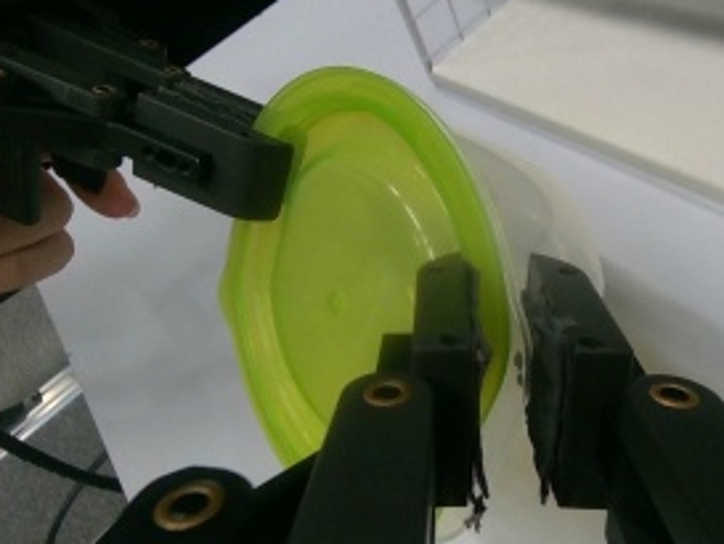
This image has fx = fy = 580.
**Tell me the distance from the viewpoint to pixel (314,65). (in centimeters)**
Depth: 42.3 centimeters.

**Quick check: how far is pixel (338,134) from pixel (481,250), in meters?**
~0.064 meters

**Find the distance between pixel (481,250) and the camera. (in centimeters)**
Roughly 11.2 centimeters from the viewpoint.

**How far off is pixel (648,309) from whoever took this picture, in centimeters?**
Pixel (648,309) sits about 21.1 centimeters away.

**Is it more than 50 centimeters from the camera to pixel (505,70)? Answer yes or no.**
No.

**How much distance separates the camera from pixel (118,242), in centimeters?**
Close to 38.9 centimeters.

